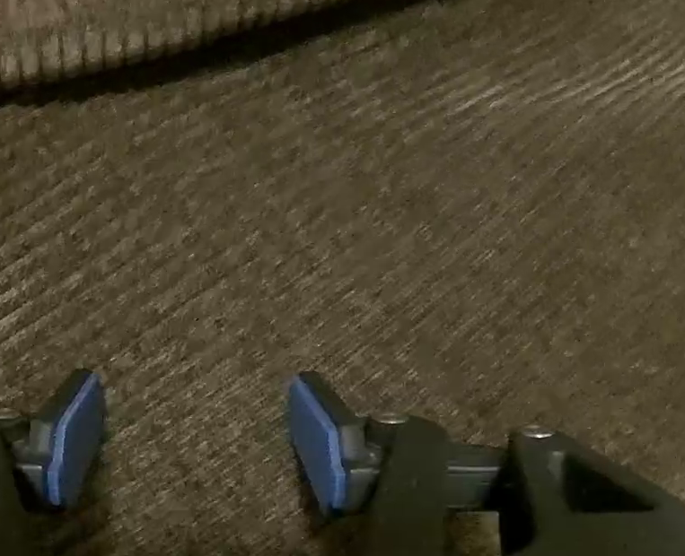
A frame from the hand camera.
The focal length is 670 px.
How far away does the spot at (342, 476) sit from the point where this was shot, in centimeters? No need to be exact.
Somewhere near 10 cm.

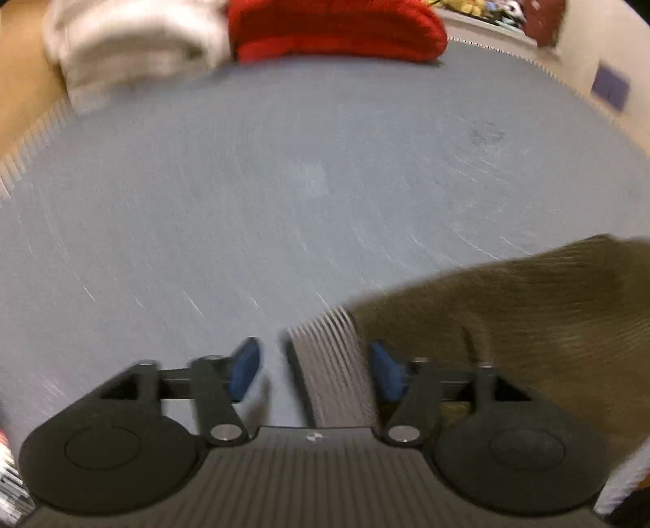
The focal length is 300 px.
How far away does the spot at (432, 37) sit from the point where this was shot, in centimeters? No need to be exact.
Somewhere near 58 cm.

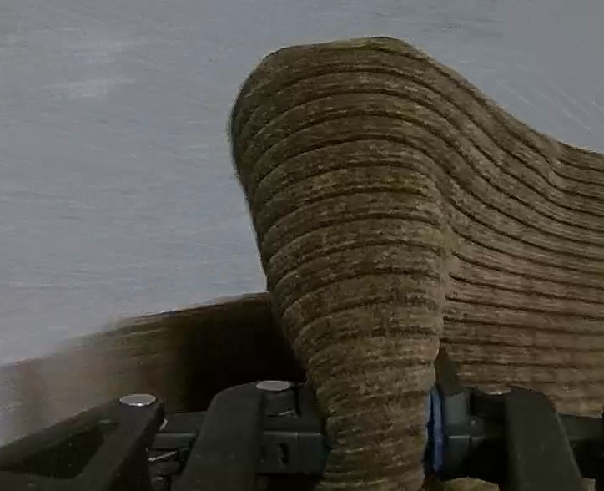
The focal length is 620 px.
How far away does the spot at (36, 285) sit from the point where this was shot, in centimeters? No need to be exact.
Somewhere near 27 cm.

